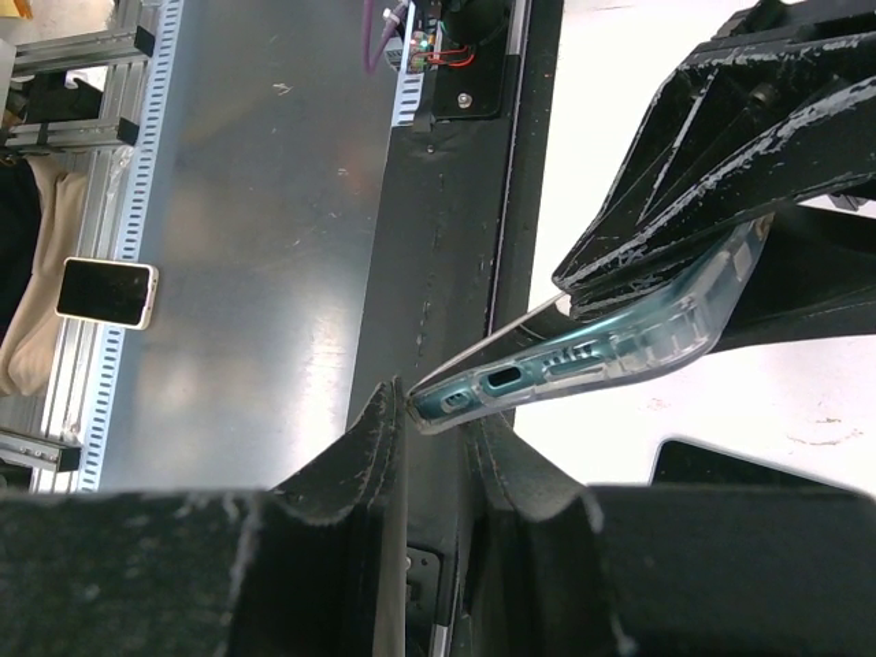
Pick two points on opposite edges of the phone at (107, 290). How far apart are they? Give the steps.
Actual size ≈ 7.3 cm
Endpoints: (102, 321), (112, 262)
Apparent size = √((112 − 102)² + (321 − 262)²) = 60 px
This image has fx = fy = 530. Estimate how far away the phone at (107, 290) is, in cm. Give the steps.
Depth = focal length × actual size ÷ apparent size = 530 × 7.3 ÷ 60 = 64.5 cm
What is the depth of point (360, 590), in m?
0.05
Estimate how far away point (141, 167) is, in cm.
65.7
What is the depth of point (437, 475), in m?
0.48
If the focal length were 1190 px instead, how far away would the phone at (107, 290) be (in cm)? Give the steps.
Depth = focal length × actual size ÷ apparent size = 1190 × 7.3 ÷ 60 = 144.8 cm
